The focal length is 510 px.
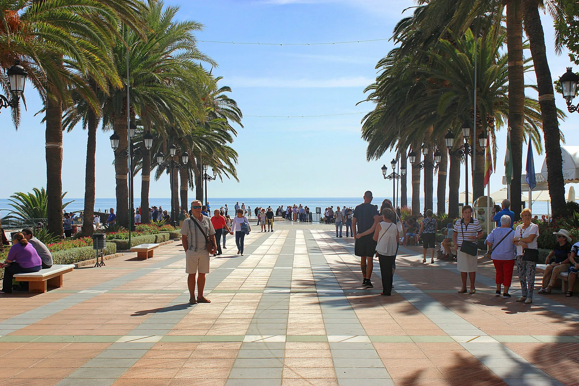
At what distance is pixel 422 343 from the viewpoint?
20.2ft

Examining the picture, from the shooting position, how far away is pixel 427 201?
30.5 meters

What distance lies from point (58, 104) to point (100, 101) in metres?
5.54

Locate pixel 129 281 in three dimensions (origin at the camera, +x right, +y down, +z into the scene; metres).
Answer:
(-3.61, 1.99, 11.59)

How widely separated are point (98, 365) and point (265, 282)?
244 inches

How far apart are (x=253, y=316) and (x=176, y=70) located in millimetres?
18205

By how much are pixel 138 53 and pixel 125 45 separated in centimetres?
596

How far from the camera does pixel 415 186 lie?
37.9 meters

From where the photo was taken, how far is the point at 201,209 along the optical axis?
351 inches

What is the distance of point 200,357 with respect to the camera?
5.59 m

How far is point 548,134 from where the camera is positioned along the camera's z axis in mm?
15336

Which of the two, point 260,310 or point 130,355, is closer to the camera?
point 130,355

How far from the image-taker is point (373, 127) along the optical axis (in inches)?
1444

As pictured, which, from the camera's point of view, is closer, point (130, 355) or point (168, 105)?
point (130, 355)

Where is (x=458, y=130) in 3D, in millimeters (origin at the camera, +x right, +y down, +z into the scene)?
(8254, -3029, 25062)

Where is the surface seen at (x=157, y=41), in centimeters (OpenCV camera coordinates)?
(-590, -679, 2302)

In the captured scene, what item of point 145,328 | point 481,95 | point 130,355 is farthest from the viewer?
point 481,95

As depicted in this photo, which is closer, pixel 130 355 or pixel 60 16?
pixel 130 355

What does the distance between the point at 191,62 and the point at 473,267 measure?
17978 mm

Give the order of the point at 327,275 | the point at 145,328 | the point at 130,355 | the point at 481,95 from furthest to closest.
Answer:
the point at 481,95
the point at 327,275
the point at 145,328
the point at 130,355

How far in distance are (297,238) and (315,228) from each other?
1392cm

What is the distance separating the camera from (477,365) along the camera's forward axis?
5.29 meters

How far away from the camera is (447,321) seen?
24.1ft
